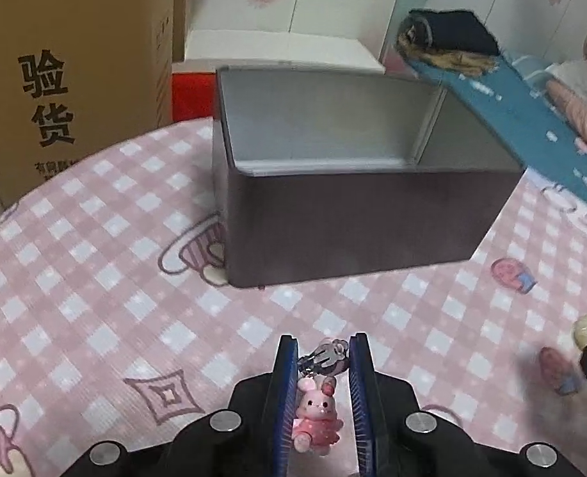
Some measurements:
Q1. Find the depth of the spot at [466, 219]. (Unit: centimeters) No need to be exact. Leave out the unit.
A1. 19

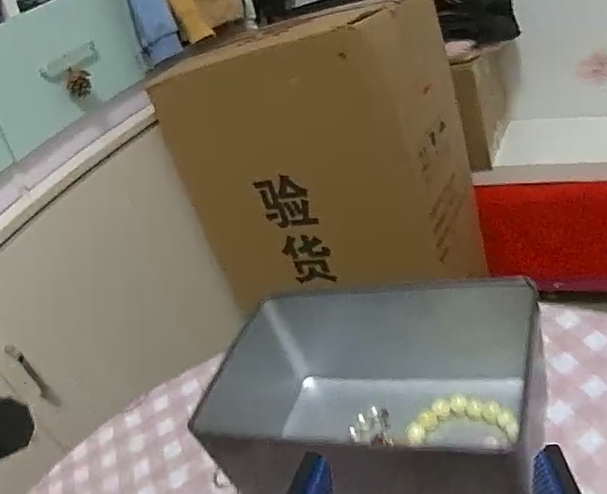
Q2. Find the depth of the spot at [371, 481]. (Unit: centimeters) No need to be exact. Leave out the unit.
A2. 20

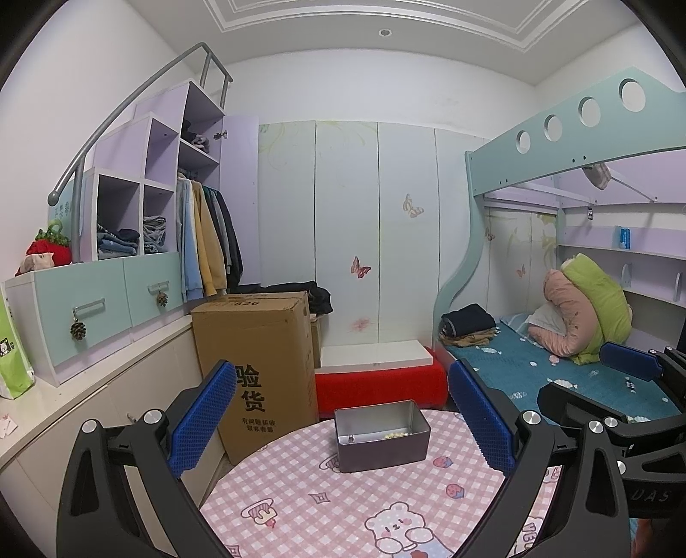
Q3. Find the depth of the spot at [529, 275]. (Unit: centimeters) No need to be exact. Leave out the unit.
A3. 168

